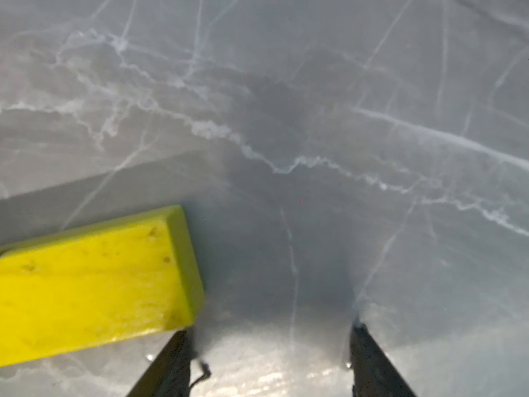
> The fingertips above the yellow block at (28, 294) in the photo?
no
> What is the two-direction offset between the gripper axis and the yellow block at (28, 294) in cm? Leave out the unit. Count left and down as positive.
(7, -2)
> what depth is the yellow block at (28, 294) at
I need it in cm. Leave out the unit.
8
